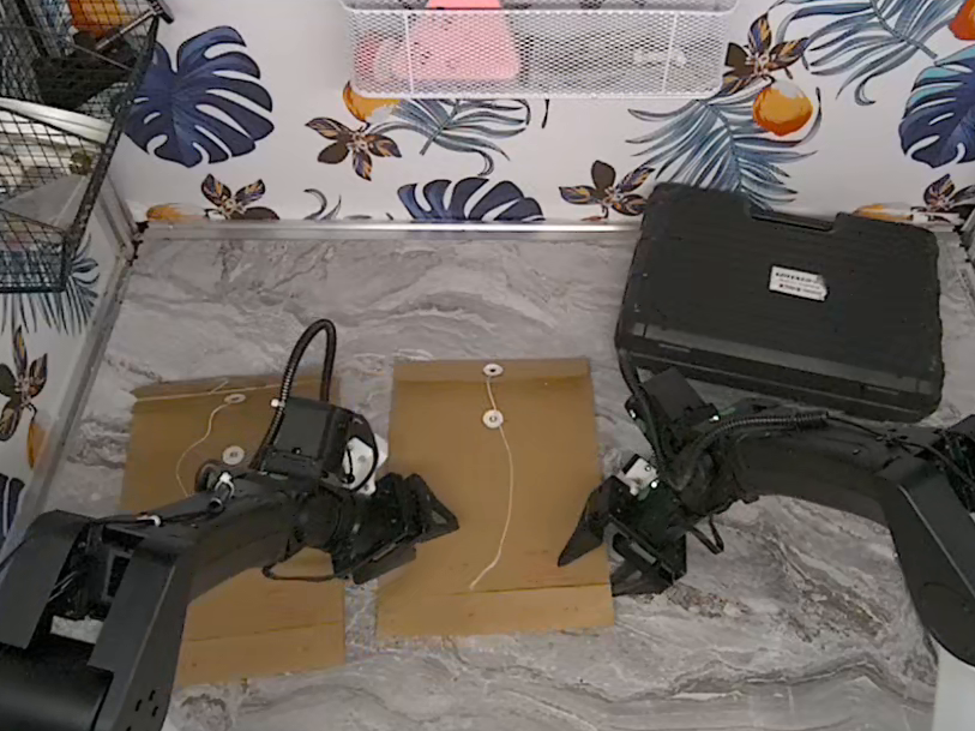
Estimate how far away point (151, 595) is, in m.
0.478
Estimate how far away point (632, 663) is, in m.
0.875
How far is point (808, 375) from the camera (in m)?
1.013
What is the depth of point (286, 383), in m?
0.790
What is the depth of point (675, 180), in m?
1.224
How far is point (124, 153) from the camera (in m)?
1.185
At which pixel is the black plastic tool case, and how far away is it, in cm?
(848, 305), 107.1 cm
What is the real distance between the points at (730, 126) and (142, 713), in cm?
95.2
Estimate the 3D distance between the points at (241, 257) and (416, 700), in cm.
64.3
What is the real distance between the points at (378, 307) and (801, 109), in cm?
59.6
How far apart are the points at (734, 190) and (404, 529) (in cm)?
69.3
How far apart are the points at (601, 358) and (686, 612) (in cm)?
32.7
